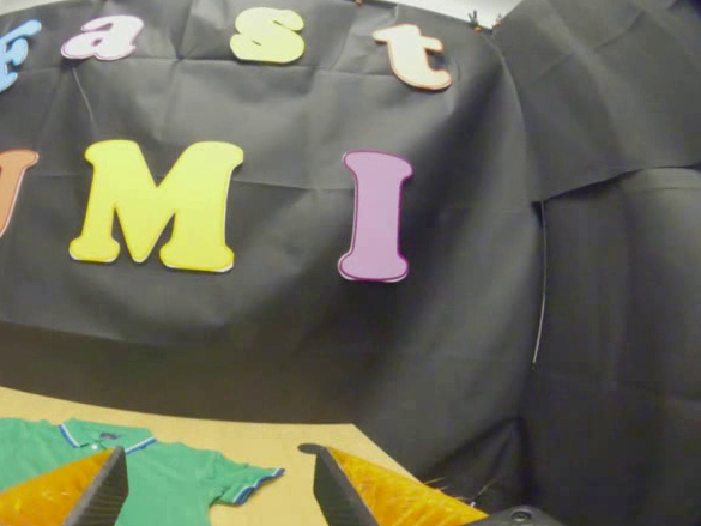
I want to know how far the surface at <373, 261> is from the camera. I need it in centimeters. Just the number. 78.0
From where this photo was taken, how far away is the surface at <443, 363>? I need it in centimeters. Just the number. 81.7
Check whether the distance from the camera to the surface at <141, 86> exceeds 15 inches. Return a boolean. True
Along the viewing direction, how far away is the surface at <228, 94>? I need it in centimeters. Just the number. 80.7
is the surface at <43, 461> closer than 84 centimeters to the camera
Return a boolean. True
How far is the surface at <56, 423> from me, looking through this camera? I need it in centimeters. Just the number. 49.0
